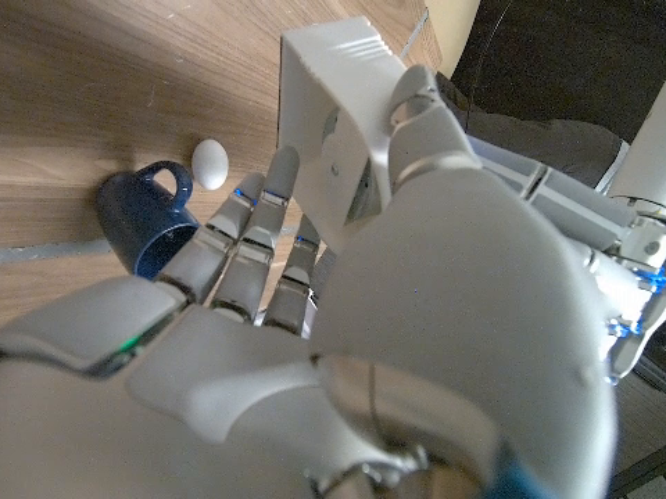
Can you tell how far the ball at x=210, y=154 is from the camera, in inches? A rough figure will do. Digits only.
15
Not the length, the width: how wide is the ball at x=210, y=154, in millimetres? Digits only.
43
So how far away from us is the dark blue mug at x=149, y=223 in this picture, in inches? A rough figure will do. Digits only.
11
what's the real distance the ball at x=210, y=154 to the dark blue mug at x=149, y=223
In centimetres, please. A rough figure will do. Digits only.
13
